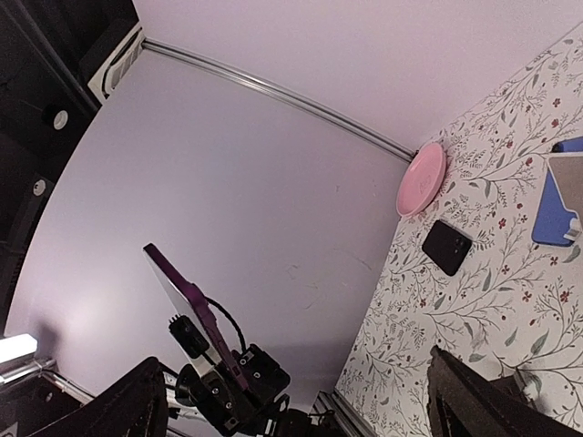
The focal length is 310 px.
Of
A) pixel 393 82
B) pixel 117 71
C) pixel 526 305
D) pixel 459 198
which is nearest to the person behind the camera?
pixel 526 305

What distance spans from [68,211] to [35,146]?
1983 millimetres

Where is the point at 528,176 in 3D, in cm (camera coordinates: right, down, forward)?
(34.9, -6.0, 36.4)

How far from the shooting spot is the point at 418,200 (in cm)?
71.5

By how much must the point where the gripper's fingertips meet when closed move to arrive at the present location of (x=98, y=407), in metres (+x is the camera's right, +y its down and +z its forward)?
(-0.051, -0.003, -0.035)

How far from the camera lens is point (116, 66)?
2.077 meters

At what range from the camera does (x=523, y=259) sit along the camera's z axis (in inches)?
12.72

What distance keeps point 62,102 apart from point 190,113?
6.493 ft

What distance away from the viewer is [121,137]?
78.2 centimetres

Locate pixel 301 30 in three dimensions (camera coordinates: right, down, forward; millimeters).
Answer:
(20, -432, 631)

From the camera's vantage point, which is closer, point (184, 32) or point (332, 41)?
point (332, 41)

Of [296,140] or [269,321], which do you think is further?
[296,140]

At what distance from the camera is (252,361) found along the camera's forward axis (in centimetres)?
31.6

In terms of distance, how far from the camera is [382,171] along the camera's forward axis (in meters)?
0.899

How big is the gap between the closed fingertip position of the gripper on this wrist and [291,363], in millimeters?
739

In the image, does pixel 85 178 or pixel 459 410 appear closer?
pixel 459 410

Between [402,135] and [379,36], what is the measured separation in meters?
0.349

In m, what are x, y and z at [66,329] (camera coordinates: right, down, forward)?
(-0.617, 0.307, 0.656)

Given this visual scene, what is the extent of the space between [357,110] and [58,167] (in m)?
2.511

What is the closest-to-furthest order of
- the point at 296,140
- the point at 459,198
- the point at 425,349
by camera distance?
the point at 425,349, the point at 459,198, the point at 296,140

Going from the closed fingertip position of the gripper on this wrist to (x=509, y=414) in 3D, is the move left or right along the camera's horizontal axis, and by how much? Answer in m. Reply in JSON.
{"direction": "right", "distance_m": 0.050}

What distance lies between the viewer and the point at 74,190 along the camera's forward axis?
729mm

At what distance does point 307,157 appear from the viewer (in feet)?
2.842

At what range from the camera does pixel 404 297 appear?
1.945ft

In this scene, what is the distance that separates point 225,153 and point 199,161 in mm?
76

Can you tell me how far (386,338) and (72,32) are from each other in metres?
3.199

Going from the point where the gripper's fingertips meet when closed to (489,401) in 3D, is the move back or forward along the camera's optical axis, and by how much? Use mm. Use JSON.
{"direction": "back", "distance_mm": 36}
